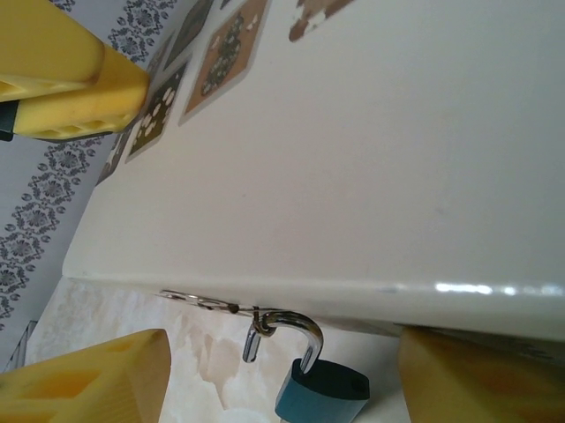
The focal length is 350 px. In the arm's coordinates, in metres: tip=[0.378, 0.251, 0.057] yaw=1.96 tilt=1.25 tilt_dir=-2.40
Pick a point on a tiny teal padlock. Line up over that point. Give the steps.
Tiny teal padlock: at (323, 395)
Spot straight below the gripper: (359, 366)
Gap right in the image ≈ -0.004 m
Gap up in the image ≈ -0.009 m
Image right, in the arm's axes = (cos(yaw), sin(yaw)) = (cos(1.96), sin(1.96)) = (-0.379, 0.925)
Image up, in the arm's axes = (-sin(yaw), cos(yaw)) = (-0.925, -0.379)
Move = gap right · image right + gap up · image up = -0.004 · (-0.379, 0.925) + (-0.009) · (-0.925, -0.379) = (0.010, 0.000) m
Target = tip + move = (0.378, 0.251) + (0.010, 0.000) = (0.388, 0.251) m
Length of the move = √(0.010² + 0.000²) = 0.010 m
Lined up to begin with (within 0.02 m)? 0.010 < 0.02, so yes
